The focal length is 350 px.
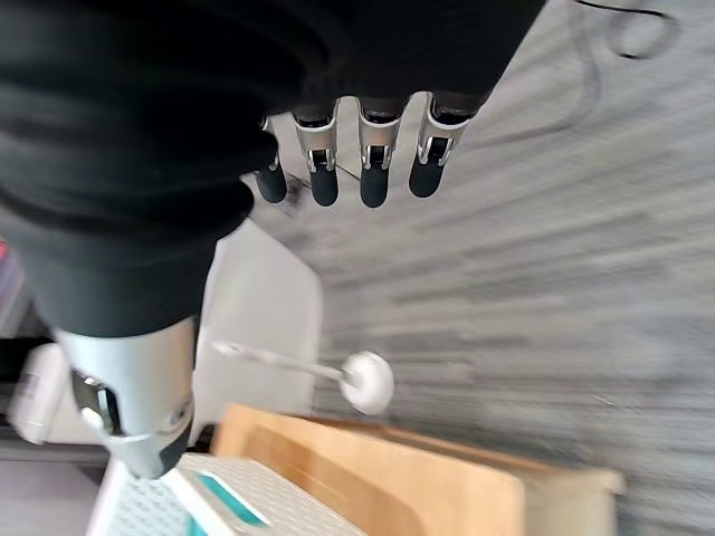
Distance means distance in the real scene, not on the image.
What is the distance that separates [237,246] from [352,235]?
13.96 inches

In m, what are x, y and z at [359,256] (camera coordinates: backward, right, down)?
(-1.021, 0.054, -0.084)

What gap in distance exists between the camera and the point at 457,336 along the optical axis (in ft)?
2.342

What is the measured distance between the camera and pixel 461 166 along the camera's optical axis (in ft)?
2.788

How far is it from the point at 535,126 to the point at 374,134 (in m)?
0.773

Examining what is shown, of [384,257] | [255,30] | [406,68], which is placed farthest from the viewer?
[384,257]

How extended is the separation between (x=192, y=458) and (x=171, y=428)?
336 millimetres

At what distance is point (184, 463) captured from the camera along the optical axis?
0.343 metres

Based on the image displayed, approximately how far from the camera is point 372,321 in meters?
0.897

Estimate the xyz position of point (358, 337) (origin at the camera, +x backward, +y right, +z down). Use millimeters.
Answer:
(-915, 45, 137)

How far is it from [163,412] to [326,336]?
93.8 cm

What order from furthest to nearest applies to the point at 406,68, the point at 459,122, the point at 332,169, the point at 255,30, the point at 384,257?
the point at 384,257
the point at 332,169
the point at 459,122
the point at 406,68
the point at 255,30

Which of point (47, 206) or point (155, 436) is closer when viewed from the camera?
point (47, 206)

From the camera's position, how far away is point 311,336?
1.001 meters

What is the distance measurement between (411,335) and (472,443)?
0.248 metres

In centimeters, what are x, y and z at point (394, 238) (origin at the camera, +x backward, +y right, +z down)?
(-93.3, 14.4, -12.4)

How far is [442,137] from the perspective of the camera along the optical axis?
5.15 inches

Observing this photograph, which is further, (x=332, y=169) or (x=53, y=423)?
(x=53, y=423)

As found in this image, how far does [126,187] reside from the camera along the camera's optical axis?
0.156ft

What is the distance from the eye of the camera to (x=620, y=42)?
0.664m

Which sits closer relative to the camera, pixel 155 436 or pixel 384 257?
pixel 155 436

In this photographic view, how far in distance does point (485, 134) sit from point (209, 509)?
0.886m

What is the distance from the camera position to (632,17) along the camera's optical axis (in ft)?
2.167
